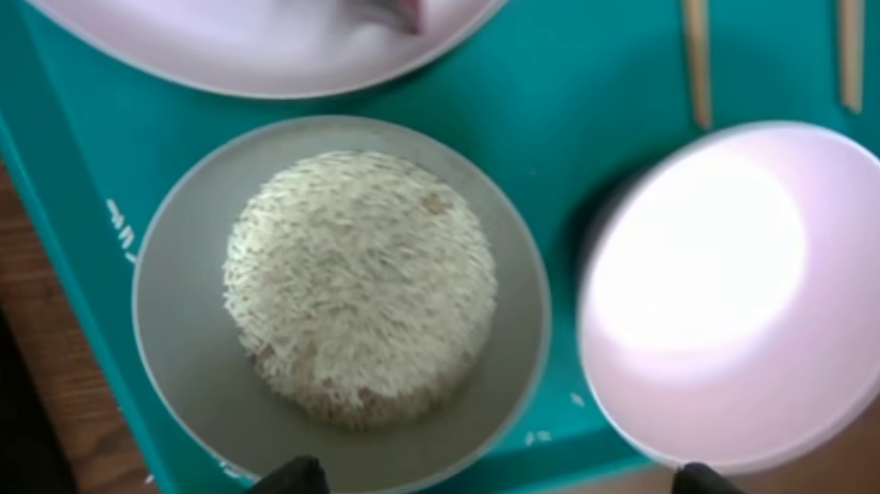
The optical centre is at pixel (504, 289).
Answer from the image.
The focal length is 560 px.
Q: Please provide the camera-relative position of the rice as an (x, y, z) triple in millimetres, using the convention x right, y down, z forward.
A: (-49, -6, 195)
